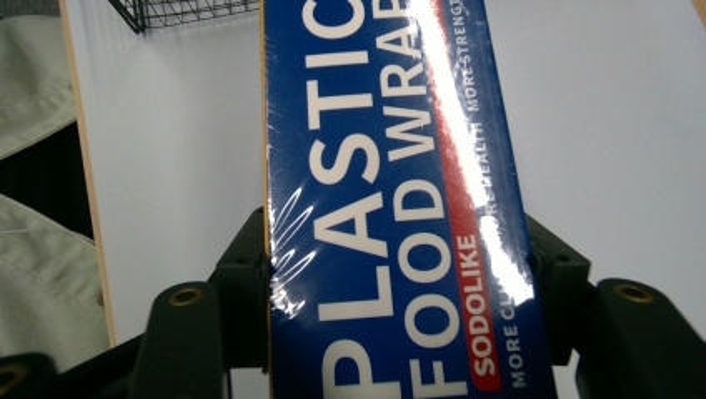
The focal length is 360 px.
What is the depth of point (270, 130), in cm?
8.1
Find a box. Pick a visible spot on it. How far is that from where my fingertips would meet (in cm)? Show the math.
Where the fingertips would meet: pixel (381, 220), depth ~ 11.2 cm
Box: pixel (392, 206), depth ~ 7.6 cm
Forward = object depth - fingertip depth = 7.6 - 11.2 = -3.6 cm
Right of the fingertips ~ -0.1 cm
Down from the fingertips ~ -0.5 cm
Straight-line distance = sqrt(forward**2 + right**2 + down**2) = sqrt((-3.6)**2 + (-0.1)**2 + (-0.5)**2) = 3.6 cm
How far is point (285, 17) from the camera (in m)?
0.09
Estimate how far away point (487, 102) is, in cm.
8.1
